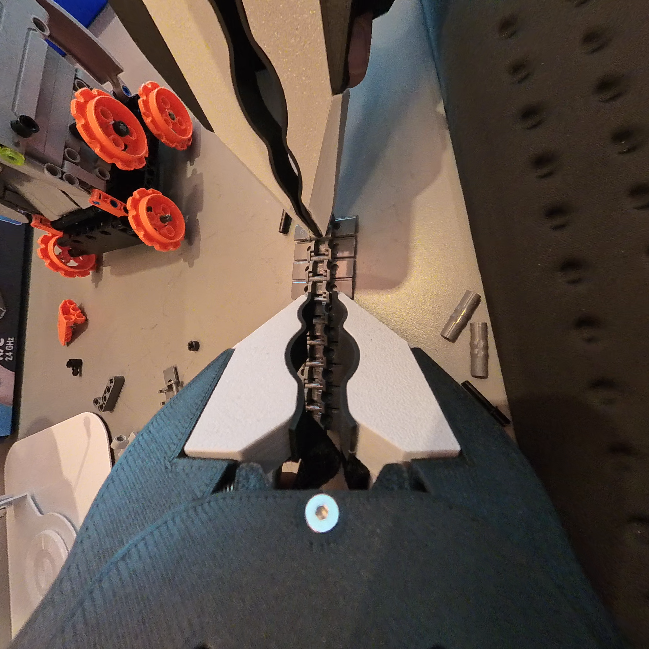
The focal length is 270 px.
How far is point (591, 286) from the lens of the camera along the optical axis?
98mm

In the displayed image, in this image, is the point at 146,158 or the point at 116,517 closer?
the point at 116,517

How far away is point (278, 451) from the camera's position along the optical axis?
70 millimetres

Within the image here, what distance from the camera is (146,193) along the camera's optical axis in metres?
0.18

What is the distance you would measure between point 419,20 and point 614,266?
0.546 feet

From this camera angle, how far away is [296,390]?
0.08 meters

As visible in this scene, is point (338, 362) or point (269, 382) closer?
point (269, 382)

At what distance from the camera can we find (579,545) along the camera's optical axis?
0.312 feet

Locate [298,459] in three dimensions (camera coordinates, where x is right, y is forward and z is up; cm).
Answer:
(-1.4, 15.1, -7.5)

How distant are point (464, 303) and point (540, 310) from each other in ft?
0.09

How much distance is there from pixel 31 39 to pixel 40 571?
1.206 ft

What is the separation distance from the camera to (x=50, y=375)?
0.26m

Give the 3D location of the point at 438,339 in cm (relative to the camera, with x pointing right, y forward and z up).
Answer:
(5.6, 13.4, -0.7)

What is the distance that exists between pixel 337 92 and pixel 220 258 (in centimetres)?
13.1

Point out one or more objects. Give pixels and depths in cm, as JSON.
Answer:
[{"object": "beige table", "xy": [228, 298], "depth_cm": 18.8}]

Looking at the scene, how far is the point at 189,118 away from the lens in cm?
20.7

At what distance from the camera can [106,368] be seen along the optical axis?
0.23 metres
